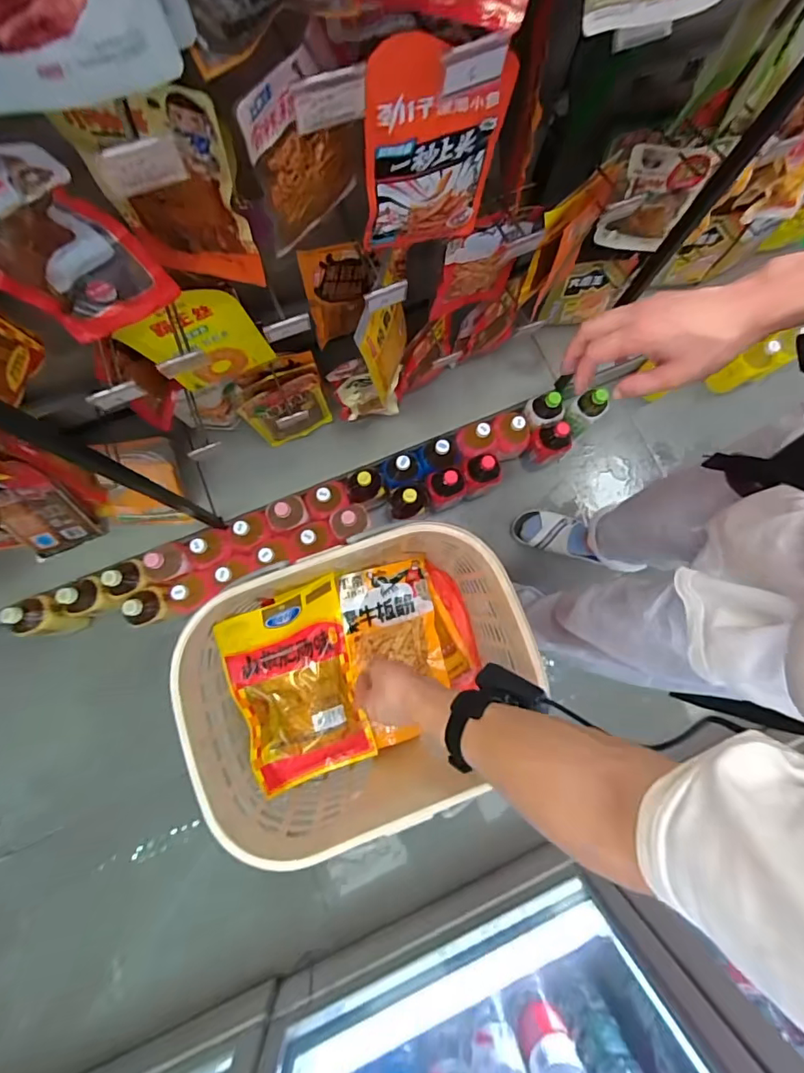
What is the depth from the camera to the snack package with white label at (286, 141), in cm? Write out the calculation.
Opposite edges: (310, 22), (308, 234)
Physical size across the line of sight ≈ 22.8 cm
Size in the image = √((310 − 308)² + (234 − 22)²) = 212 px
Focal length ≈ 490 px
Depth = focal length × physical size ÷ size in the image = 490 × 22.8 ÷ 212 = 52.7 cm
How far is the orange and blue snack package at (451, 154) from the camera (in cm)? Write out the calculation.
Opposite edges: (421, 31), (421, 243)
Physical size across the line of sight ≈ 23.3 cm
Size in the image = 243 − 31 = 212 px
Depth = focal length × physical size ÷ size in the image = 490 × 23.3 ÷ 212 = 53.9 cm
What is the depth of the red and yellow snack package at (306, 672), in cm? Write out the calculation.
Opposite edges: (274, 599), (325, 774)
Physical size across the line of sight ≈ 24.1 cm
Size in the image = √((325 − 274)² + (774 − 599)²) = 182 px
Depth = focal length × physical size ÷ size in the image = 490 × 24.1 ÷ 182 = 64.9 cm
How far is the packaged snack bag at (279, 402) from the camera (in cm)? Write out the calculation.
Opposite edges: (239, 415), (322, 386)
Physical size across the line of sight ≈ 19.1 cm
Size in the image = √((322 − 239)² + (415 − 386)²) = 88 px
Depth = focal length × physical size ÷ size in the image = 490 × 19.1 ÷ 88 = 106.4 cm
